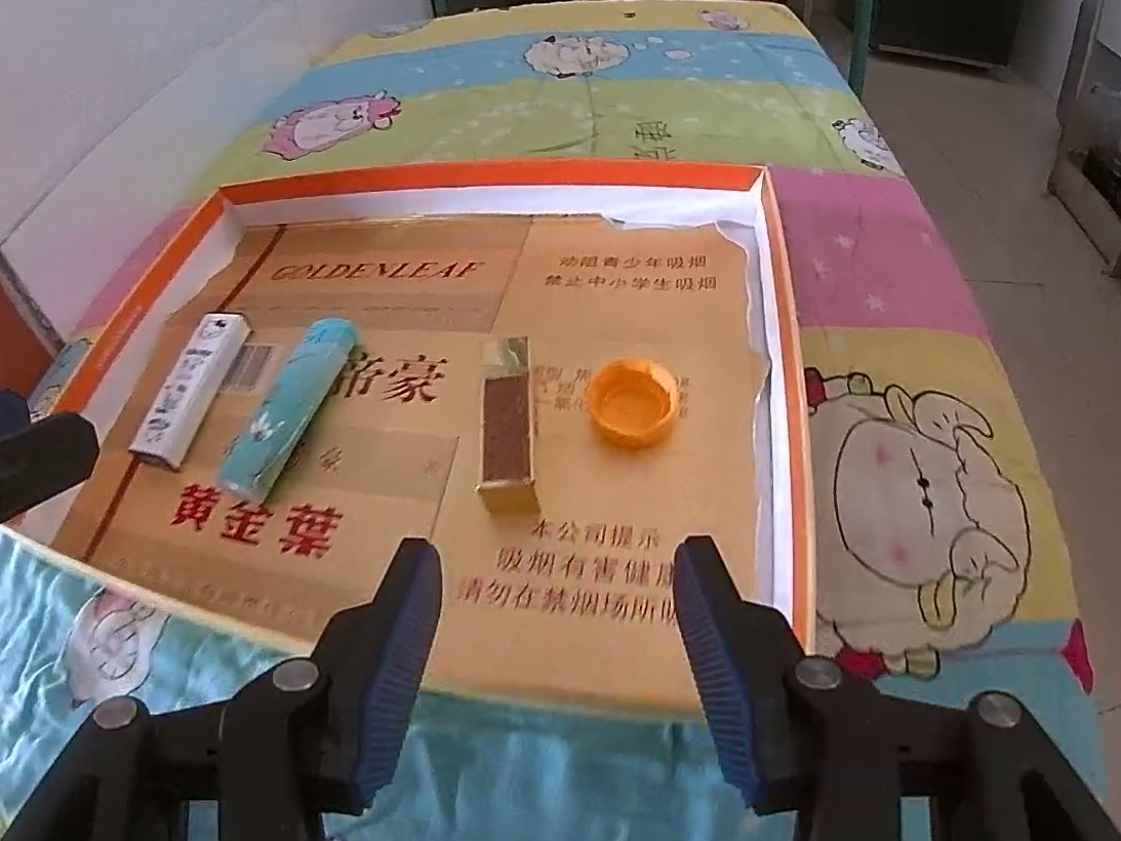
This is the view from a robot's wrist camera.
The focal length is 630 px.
Does the table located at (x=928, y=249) or the orange cap sit farther from the camera?
Answer:
table
Could you tell me whether the orange cap would fit into a gap 0.01 metres wide? (yes/no)
Answer:
no
So how far away from us is the shallow orange-rimmed tray in this picture? Report lengths in meters. Roughly is fine. Just the number.
Answer:
0.20
